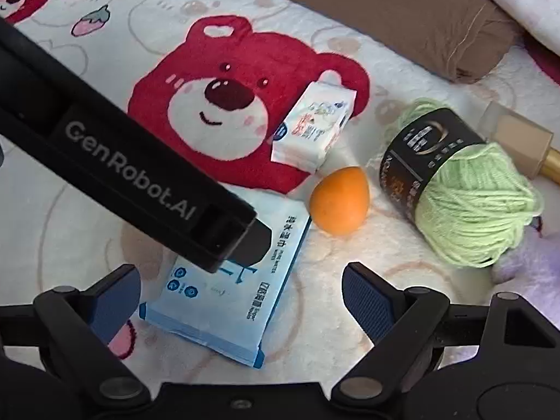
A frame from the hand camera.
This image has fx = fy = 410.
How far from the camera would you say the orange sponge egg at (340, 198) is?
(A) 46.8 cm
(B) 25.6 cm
B
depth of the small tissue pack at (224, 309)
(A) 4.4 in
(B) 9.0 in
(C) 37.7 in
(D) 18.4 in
B
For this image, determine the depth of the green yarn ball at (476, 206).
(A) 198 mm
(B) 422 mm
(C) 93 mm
A
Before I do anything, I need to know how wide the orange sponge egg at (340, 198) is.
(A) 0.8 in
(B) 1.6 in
B
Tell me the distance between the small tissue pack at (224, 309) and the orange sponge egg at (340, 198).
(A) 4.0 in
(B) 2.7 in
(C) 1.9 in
A
